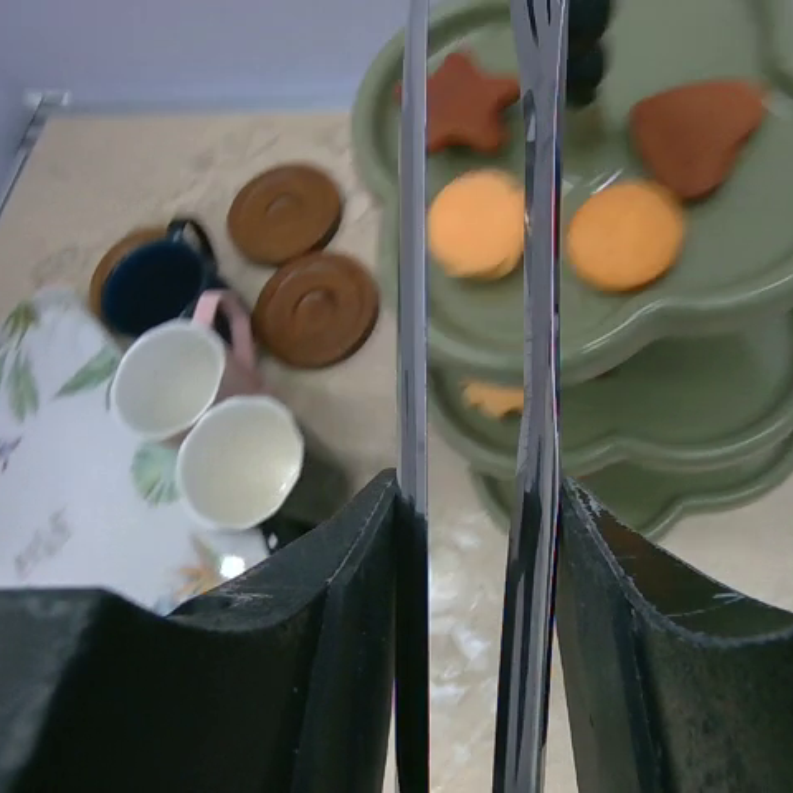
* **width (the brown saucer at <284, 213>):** 0.11 metres
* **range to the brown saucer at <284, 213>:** 0.59 metres
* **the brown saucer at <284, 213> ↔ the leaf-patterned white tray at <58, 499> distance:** 0.31 metres
